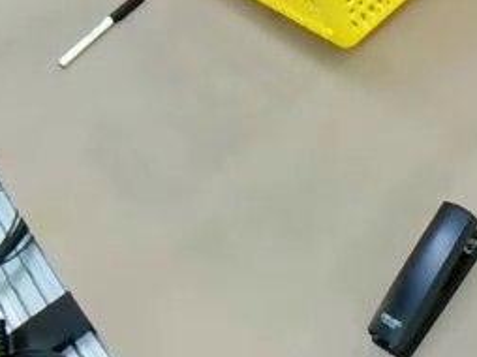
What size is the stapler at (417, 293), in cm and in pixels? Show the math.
Physical size ≈ 11.9 cm
Opposite edges: (381, 348), (472, 212)
Size in the image = √((472 - 381)² + (348 - 212)²) = 164 px
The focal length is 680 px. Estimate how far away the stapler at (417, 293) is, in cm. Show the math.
Depth = focal length · physical size / size in the image = 680 · 11.9 / 164 = 49.3 cm
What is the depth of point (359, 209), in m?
0.581
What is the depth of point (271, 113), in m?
0.666
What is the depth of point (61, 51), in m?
0.828
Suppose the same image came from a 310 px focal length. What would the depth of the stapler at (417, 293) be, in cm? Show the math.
Depth = focal length · physical size / size in the image = 310 · 11.9 / 164 = 22.5 cm
